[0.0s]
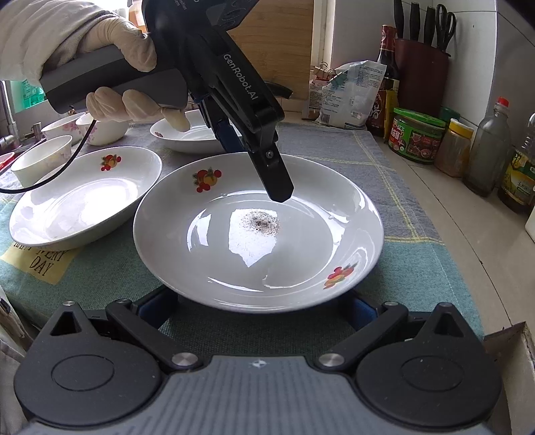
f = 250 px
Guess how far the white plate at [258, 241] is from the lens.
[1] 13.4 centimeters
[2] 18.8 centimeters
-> 2
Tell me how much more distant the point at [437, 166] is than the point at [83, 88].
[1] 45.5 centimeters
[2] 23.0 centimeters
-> 2
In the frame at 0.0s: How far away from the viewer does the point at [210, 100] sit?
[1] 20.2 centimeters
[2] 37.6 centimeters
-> 1
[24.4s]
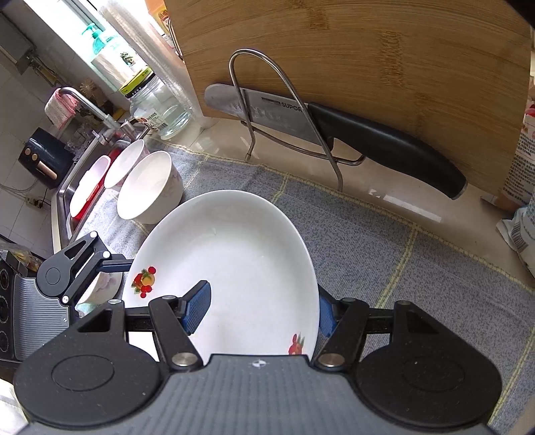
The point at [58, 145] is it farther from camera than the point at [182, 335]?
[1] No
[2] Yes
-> 2
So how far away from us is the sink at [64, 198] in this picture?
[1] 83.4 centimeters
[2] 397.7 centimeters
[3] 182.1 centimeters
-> 1
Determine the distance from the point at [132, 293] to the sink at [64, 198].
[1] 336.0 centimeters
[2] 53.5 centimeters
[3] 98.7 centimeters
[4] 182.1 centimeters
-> 3
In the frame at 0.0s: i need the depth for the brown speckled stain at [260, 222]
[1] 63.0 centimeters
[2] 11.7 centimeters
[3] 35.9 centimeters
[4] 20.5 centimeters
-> 4
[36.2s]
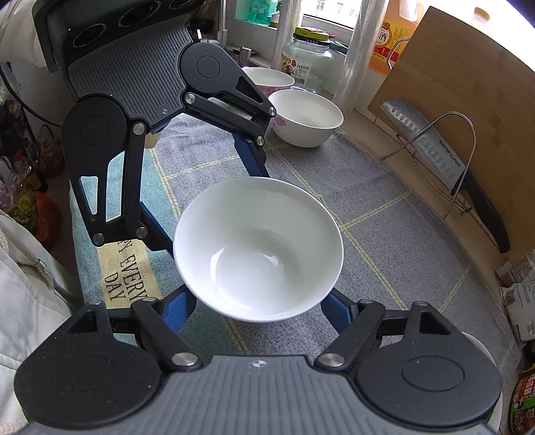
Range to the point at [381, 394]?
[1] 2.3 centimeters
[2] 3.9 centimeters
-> 2
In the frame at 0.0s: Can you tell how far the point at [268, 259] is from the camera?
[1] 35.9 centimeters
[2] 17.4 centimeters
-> 2
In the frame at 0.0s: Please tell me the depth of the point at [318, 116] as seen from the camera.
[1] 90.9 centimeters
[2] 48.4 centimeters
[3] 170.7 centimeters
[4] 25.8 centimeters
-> 2
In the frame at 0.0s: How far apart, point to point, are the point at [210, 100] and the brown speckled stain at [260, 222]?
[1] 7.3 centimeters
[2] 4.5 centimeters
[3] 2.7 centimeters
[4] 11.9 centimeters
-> 4
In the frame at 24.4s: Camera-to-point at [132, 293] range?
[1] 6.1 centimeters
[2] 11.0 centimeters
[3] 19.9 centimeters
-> 3
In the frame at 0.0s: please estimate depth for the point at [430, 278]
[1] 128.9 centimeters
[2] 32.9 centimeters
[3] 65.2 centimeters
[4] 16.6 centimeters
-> 4
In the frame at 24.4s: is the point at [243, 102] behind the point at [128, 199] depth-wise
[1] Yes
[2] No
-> 2
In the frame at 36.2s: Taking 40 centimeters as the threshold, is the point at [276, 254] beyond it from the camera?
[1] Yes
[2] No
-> 2
